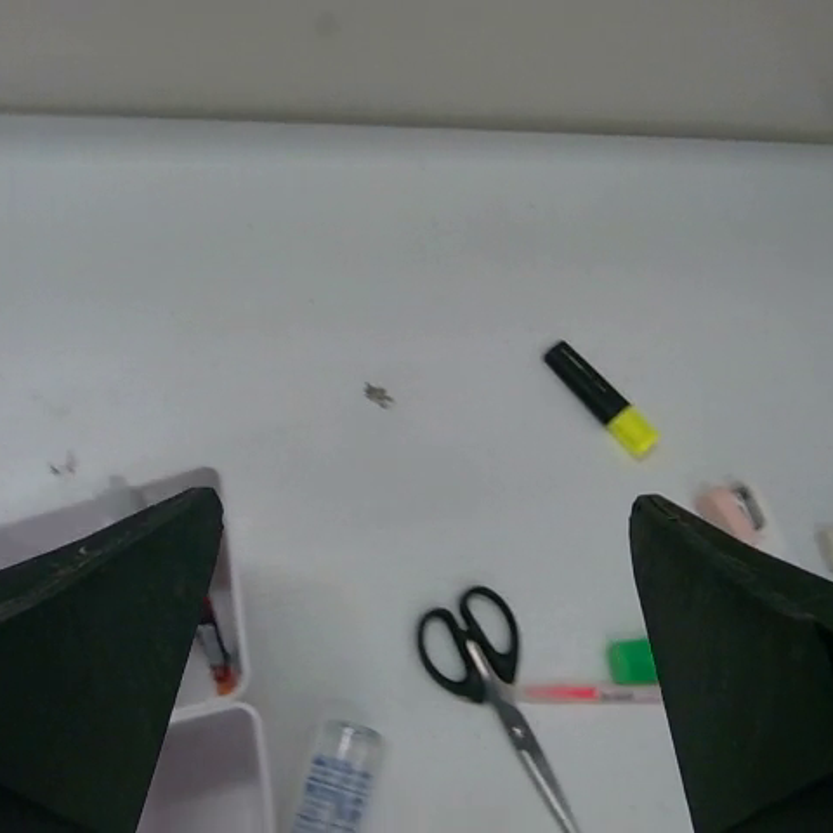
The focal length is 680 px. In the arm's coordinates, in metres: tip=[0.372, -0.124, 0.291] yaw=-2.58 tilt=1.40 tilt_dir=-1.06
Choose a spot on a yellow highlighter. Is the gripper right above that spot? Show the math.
Yellow highlighter: at (599, 400)
Spot straight below the gripper: (301, 683)
Gap right in the image: about 0.194 m
Gap up in the image: about 0.204 m
Image right, in the arm's axes = (cos(yaw), sin(yaw)) = (cos(-2.58), sin(-2.58)) = (-0.846, -0.533)
Image up, in the arm's axes = (-sin(yaw), cos(yaw)) = (0.533, -0.846)
Move = gap right * image right + gap up * image up = 0.194 * (-0.846, -0.533) + 0.204 * (0.533, -0.846) = (-0.055, -0.276) m
New position = tip + move = (0.372, -0.124) + (-0.055, -0.276) = (0.317, -0.400) m
Length of the move = sqrt((-0.055)^2 + (-0.276)^2) = 0.281 m
Lined up (within 0.02 m)? 0.281 >= 0.02, so no
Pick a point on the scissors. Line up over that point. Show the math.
Scissors: at (488, 669)
Spot straight below the gripper: (301, 683)
Gap right in the image: about 0.108 m
Gap up in the image: about 0.012 m
Image right, in the arm's axes = (cos(yaw), sin(yaw)) = (cos(-2.58), sin(-2.58)) = (-0.846, -0.533)
Image up, in the arm's axes = (-sin(yaw), cos(yaw)) = (0.533, -0.846)
Move = gap right * image right + gap up * image up = 0.108 * (-0.846, -0.533) + 0.012 * (0.533, -0.846) = (-0.085, -0.068) m
New position = tip + move = (0.372, -0.124) + (-0.085, -0.068) = (0.287, -0.192) m
Length of the move = sqrt((-0.085)^2 + (-0.068)^2) = 0.109 m
Already lined up (within 0.02 m)? 0.109 >= 0.02, so no
